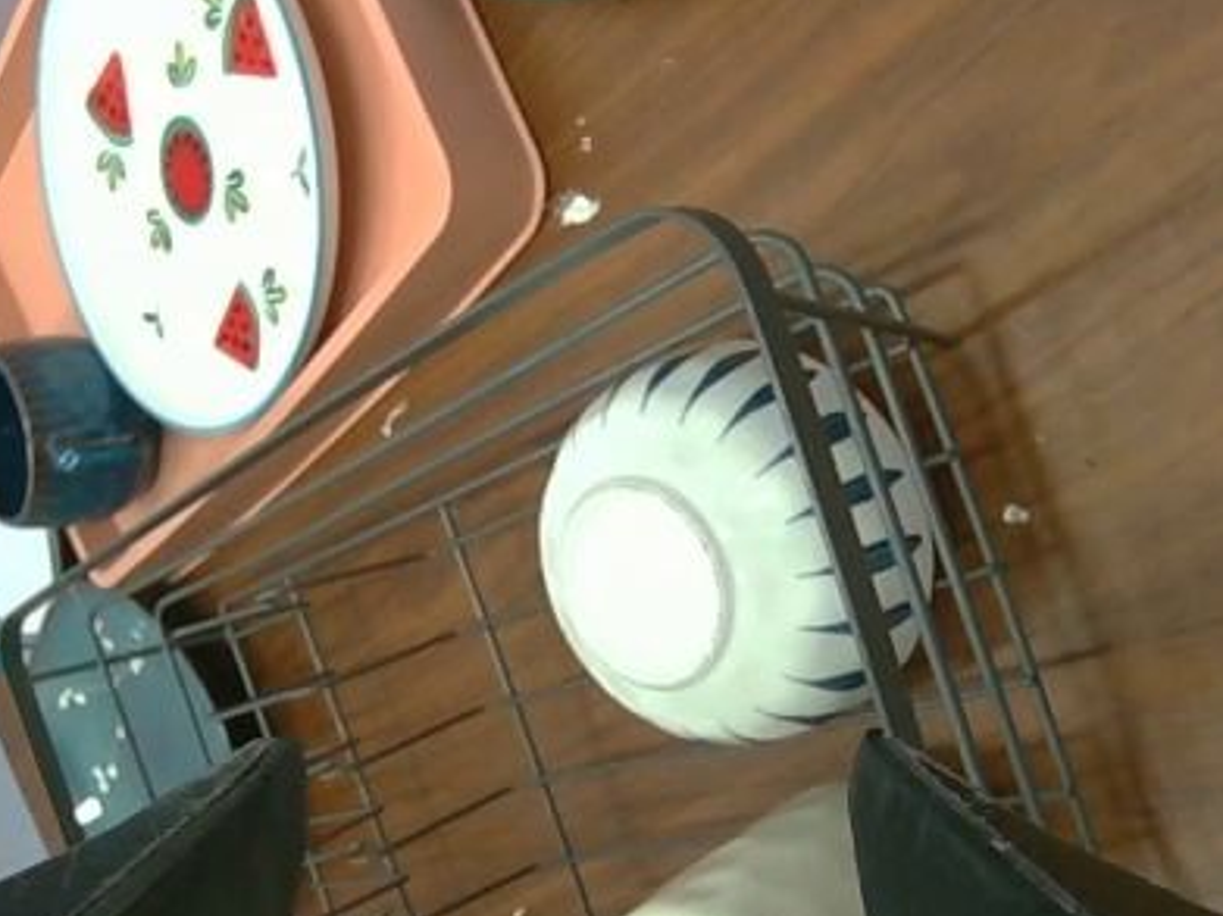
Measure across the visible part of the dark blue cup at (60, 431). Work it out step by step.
Actual span ≈ 8.2 cm
Edge pixels: (60, 339), (60, 526)
Apparent span = 526 − 339 = 187 px
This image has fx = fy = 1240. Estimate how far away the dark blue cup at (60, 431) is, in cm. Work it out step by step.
Distance from the camera = focal length × actual span / apparent span = 1240 × 8.2 / 187 = 54.4 cm
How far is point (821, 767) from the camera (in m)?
0.385
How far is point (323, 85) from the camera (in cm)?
40.8
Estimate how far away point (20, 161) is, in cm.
59.3
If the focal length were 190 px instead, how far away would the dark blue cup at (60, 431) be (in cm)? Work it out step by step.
Distance from the camera = focal length × actual span / apparent span = 190 × 8.2 / 187 = 8.3 cm
